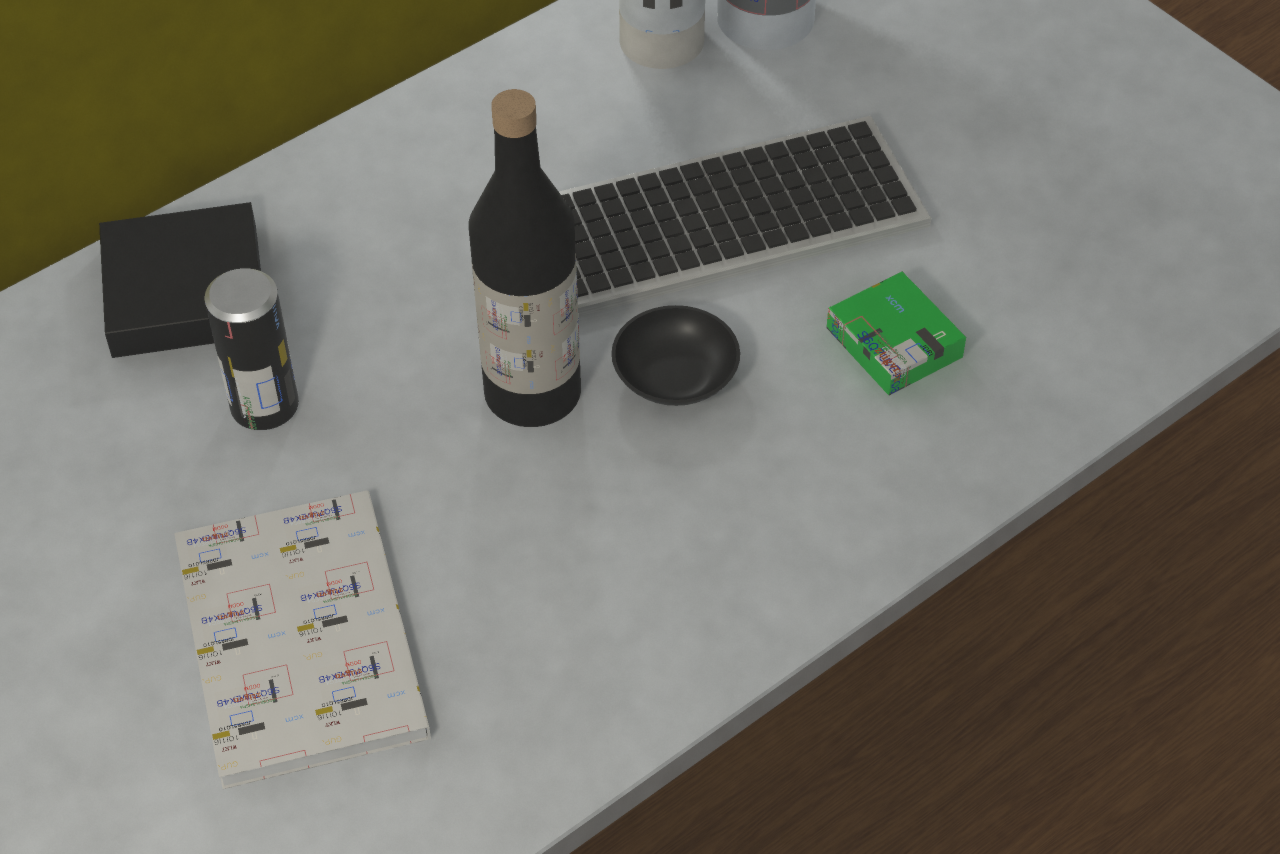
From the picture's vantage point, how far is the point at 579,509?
1.664m

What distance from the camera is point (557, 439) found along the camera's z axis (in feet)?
5.596

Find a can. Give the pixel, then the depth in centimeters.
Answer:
(252, 348), 163.3 centimeters

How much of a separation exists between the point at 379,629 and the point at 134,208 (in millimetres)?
810

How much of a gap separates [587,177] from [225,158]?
541mm

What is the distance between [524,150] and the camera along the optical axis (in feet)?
4.981

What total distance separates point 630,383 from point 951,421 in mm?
249

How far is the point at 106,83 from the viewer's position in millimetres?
2100

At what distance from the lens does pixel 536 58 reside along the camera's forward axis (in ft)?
6.489

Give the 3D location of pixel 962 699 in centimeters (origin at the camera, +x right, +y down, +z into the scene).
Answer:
(35.9, 30.4, 247.6)

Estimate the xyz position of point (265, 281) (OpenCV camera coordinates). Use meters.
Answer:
(-0.274, -0.107, 1.629)

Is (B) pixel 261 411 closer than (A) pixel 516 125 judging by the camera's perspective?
No

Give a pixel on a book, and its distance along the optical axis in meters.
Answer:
(299, 639), 1.572 meters

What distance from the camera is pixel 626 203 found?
1.840 meters

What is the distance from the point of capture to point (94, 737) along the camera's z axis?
60.71 inches

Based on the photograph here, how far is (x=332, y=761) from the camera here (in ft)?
5.013

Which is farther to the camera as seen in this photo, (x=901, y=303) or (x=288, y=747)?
(x=901, y=303)

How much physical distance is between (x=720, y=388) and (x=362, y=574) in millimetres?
311

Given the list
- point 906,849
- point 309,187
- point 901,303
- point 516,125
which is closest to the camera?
point 516,125
